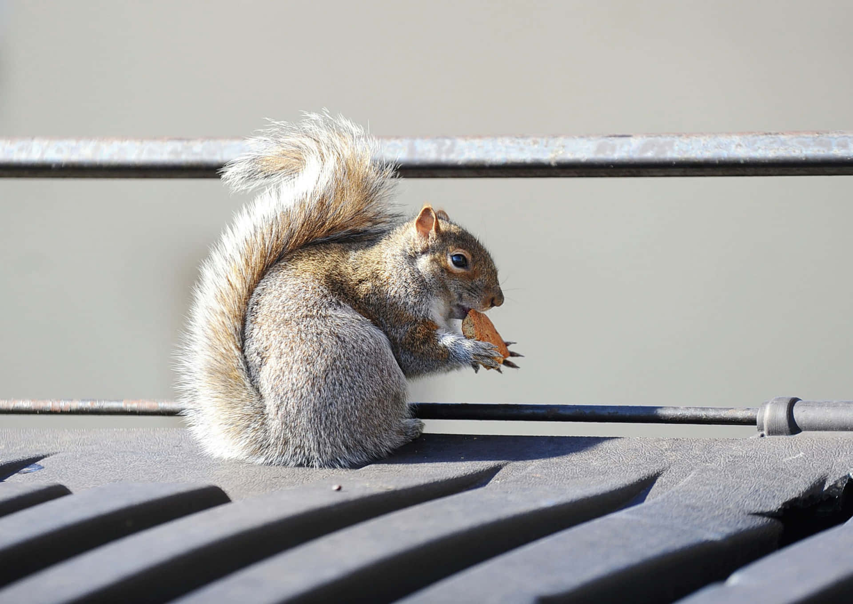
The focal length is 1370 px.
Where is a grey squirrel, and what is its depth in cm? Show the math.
Pixel: (324, 306)
Edges: (276, 462), (375, 142)
Span in the image = √((375 − 276)² + (462 − 142)²) = 335 px
Physical span ≈ 20.5 cm
Depth = focal length × physical span ÷ span in the image = 1370 × 20.5 ÷ 335 = 83.8 cm
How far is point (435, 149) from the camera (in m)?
0.802
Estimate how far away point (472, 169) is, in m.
0.791
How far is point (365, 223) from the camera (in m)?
0.905
